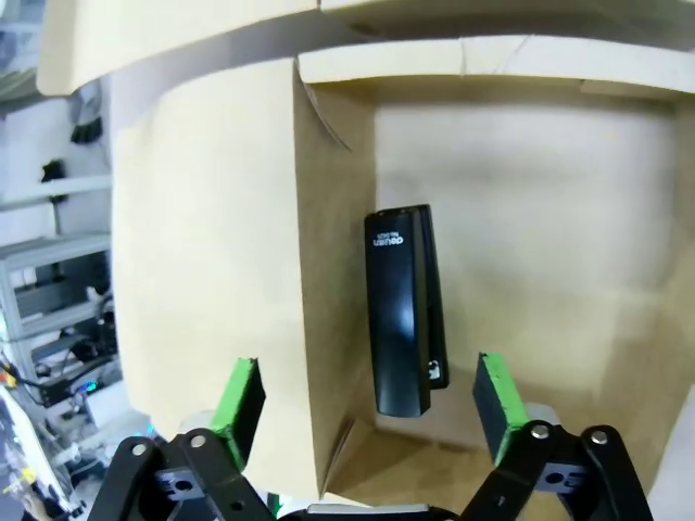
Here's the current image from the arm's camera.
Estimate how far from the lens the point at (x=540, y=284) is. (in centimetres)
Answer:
21.1 centimetres
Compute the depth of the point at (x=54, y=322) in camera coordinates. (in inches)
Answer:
52.4 inches
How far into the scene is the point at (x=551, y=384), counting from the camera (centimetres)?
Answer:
21.9 centimetres
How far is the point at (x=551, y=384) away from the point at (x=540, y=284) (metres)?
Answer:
0.066 metres
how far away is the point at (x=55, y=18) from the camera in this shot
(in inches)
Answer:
6.8 inches
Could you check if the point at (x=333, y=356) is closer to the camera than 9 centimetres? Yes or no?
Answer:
no
